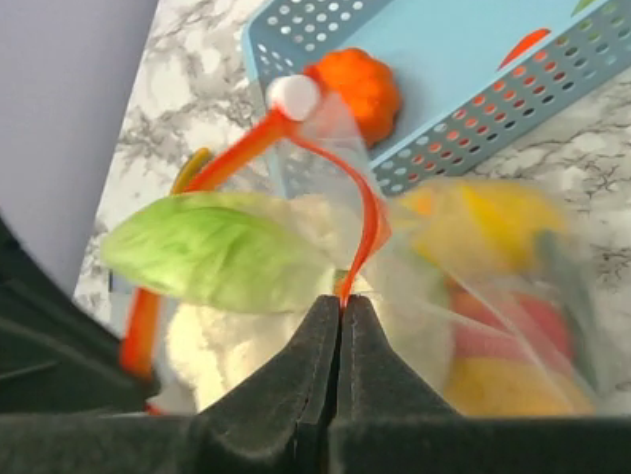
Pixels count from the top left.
1. What distance separates pixel column 506, row 120 from the camera?
approximately 0.402 meters
2. Guess how far pixel column 512, row 42 is from the lens.
approximately 0.451 meters
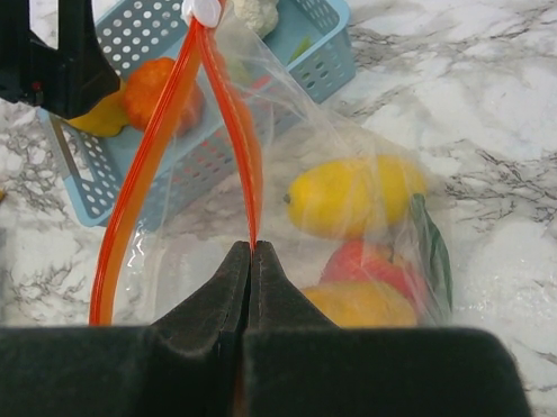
3. What distance separates pixel column 51, row 183 from the camera?
approximately 0.538 meters
4. Guess how far pixel column 553, row 318 is from the lens.
approximately 0.319 meters
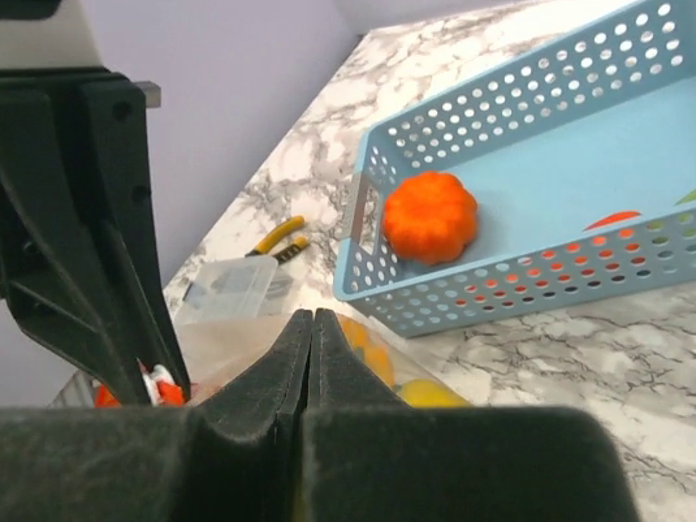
5. What distance separates pixel column 381, row 149 from the camera?
approximately 0.513 meters
6. Guess how far pixel column 295, row 404 is from the lens.
approximately 0.081 meters
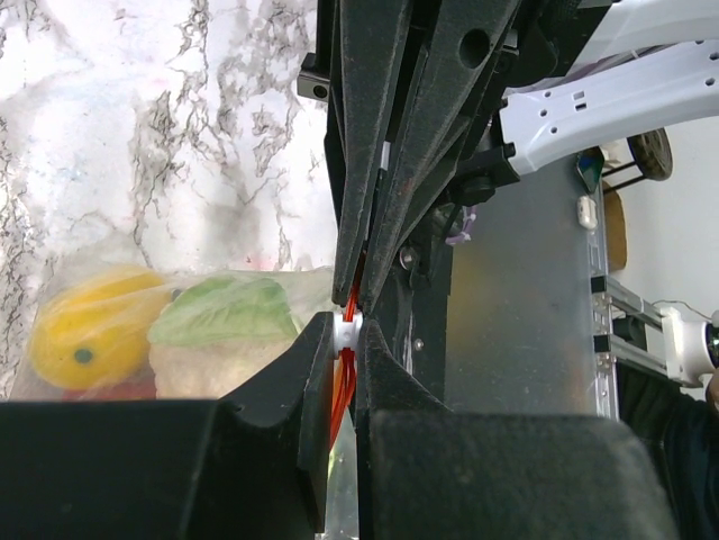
7. What distance separates pixel column 244, row 311 from the camera?
approximately 0.195 meters
8. Guess how far pixel column 625, row 115 is from the lens.
approximately 0.354 meters
